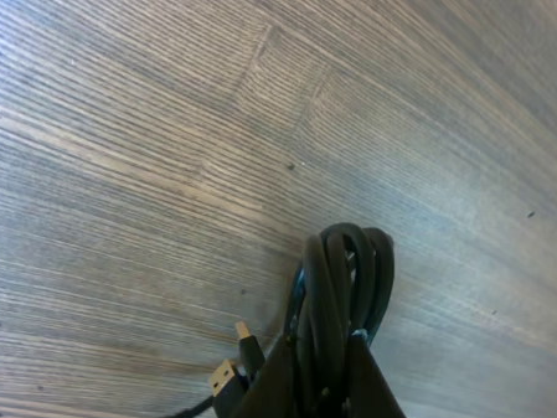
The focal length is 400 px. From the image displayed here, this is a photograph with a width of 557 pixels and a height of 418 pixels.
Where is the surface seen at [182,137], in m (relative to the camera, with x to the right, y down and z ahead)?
(-0.045, -0.034, 0.197)

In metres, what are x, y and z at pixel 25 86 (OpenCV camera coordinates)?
(-0.101, -0.049, 0.173)

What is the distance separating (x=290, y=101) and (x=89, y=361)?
0.169m

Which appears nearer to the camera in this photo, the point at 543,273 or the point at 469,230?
the point at 469,230

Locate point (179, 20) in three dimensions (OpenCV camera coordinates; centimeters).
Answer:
(-4.3, -8.3, 18.2)

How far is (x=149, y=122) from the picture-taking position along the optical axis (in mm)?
191

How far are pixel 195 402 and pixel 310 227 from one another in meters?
0.125

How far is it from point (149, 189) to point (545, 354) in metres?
0.382

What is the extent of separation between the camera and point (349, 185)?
23.3cm

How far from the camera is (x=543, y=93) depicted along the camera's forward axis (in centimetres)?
26.1

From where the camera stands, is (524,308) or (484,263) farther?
(524,308)

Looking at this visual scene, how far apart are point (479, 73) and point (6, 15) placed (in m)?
0.240

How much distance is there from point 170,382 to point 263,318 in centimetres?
6.3

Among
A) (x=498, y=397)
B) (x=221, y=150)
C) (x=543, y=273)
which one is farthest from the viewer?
(x=498, y=397)

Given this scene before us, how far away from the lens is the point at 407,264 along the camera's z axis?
266mm

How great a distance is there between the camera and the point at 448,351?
0.306 meters

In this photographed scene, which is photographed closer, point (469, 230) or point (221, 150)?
point (221, 150)

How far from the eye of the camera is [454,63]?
0.760 ft

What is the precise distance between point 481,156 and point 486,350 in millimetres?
174

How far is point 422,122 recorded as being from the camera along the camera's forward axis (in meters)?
0.236

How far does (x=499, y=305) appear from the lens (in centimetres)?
31.1

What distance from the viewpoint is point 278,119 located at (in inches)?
8.23

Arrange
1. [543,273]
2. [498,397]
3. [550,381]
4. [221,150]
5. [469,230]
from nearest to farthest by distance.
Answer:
1. [221,150]
2. [469,230]
3. [543,273]
4. [498,397]
5. [550,381]
